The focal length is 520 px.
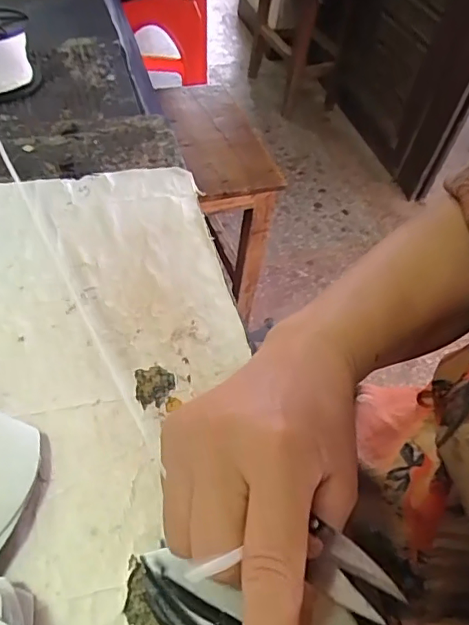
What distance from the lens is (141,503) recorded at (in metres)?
0.277

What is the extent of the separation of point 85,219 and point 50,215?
0.091 ft

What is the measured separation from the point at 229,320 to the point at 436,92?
1395 millimetres

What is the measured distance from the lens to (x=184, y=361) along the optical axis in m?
0.339

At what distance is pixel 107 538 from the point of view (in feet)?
0.867

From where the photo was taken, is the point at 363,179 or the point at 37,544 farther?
the point at 363,179

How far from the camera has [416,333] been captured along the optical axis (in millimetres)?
312

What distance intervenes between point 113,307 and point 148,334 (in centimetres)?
3.4

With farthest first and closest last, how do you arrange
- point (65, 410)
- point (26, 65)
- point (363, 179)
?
point (363, 179)
point (26, 65)
point (65, 410)

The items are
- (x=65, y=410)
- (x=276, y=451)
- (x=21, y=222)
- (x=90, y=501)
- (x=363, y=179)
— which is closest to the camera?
(x=276, y=451)

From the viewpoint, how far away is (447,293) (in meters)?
0.316

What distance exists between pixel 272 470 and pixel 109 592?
0.403ft

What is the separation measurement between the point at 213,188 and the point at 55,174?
1.414ft

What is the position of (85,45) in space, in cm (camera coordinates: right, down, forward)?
(-17.8, -31.8, 60.8)

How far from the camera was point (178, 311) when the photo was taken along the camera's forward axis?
0.365 meters

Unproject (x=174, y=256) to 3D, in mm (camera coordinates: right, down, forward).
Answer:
(-47, -44, 401)

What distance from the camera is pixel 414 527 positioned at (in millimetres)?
332

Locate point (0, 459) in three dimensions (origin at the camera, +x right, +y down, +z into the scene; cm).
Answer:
(-12.5, 7.9, 26.8)

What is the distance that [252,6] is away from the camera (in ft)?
7.930

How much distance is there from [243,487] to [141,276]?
221 millimetres

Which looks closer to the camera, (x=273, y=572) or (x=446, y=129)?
(x=273, y=572)

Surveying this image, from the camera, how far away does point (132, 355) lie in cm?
33.7
